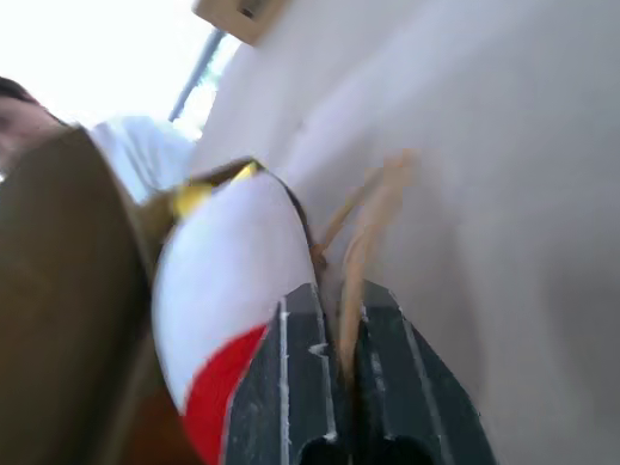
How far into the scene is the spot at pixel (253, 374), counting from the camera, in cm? about 6.7 cm
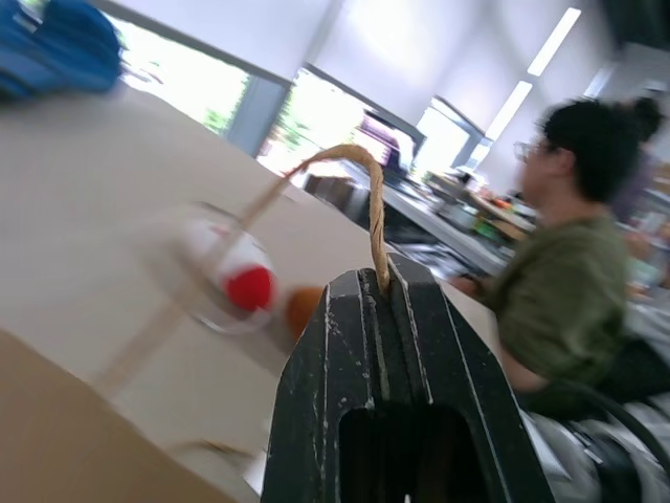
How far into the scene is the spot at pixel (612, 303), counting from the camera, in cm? about 79.9 cm
